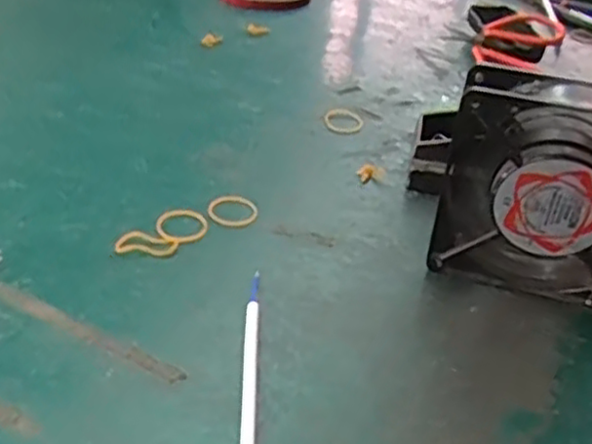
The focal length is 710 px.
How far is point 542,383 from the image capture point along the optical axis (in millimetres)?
357

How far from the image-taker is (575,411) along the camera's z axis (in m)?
0.341

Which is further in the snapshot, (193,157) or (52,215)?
(193,157)

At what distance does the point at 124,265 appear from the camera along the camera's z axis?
1.358 feet

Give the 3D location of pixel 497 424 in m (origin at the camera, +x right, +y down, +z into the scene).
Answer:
(0.095, 0.096, 0.331)

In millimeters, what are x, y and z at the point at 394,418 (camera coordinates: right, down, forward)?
(47, 93, 336)

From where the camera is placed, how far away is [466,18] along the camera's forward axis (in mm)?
755

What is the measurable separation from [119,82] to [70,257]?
0.836 feet

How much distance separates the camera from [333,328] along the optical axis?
38.2cm

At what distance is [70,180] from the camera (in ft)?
1.583

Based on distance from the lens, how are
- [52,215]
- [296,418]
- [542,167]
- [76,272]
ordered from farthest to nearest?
1. [52,215]
2. [76,272]
3. [542,167]
4. [296,418]

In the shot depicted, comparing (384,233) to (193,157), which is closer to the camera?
(384,233)

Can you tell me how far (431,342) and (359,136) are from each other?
231 millimetres

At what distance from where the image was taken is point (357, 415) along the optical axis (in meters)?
0.336

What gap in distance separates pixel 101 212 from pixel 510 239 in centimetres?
25.3

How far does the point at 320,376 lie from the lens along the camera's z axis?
351mm

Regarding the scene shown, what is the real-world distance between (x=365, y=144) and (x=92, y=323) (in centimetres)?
25.8

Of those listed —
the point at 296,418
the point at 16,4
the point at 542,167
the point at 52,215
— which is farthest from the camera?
the point at 16,4

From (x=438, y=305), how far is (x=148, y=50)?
16.57 inches

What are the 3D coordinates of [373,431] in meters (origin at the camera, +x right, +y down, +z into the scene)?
(0.036, 0.098, 0.329)

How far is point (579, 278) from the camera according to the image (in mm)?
397

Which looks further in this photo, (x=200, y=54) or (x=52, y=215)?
(x=200, y=54)

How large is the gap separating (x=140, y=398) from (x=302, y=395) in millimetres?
76
